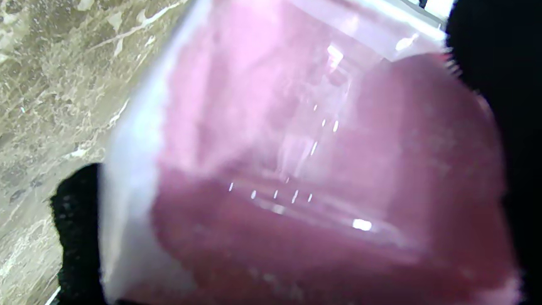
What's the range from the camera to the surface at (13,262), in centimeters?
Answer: I'd estimate 29.4 cm.
